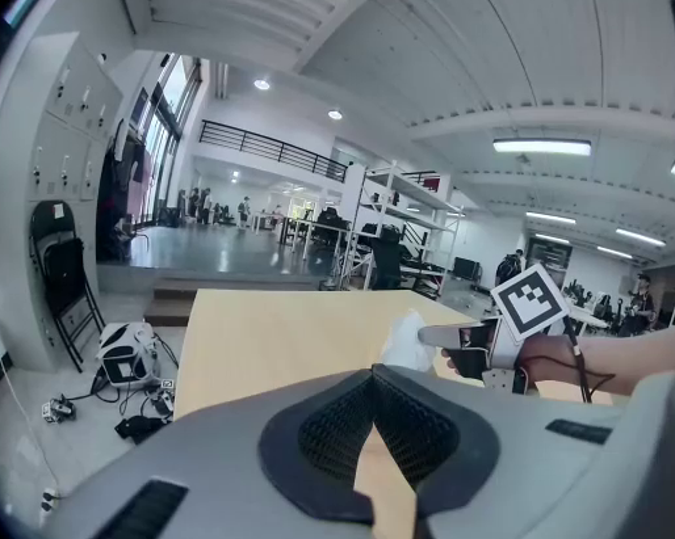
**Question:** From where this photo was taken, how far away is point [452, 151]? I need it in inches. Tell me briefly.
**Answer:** Seen from the camera, point [452, 151] lies at a depth of 110.9 in.

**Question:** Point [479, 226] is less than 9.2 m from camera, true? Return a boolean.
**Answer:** True

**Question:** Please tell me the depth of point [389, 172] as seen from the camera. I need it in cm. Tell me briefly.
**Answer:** The depth of point [389, 172] is 221.0 cm.

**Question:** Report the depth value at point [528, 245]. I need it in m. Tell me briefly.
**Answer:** In this image, the depth of point [528, 245] is roughly 3.705 m.

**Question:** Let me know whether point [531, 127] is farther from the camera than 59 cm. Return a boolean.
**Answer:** True

